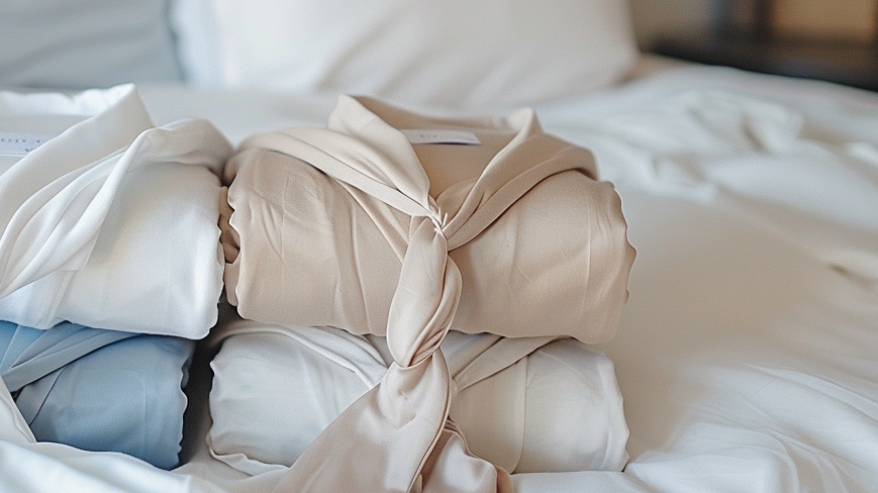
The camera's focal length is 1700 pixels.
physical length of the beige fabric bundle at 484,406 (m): 0.30
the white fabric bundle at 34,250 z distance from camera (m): 1.19
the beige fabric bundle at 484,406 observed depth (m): 1.25
